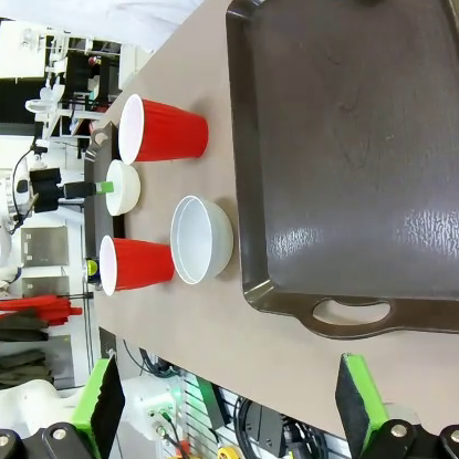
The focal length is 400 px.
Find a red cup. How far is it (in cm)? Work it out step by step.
Position in the image: (157, 133)
Endpoints: (154, 161), (171, 106)
Size in the image = sqrt((171 - 154)^2 + (161 - 106)^2) = 58 px
Physical size: about 7.9 cm
Distance from the camera = focal length * physical size / size in the image = 400 * 7.9 / 58 = 54.5 cm
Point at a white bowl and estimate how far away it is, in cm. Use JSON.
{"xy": [123, 175], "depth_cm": 74.7}
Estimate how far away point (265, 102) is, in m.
0.433
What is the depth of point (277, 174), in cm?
42.5
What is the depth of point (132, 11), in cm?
65.4
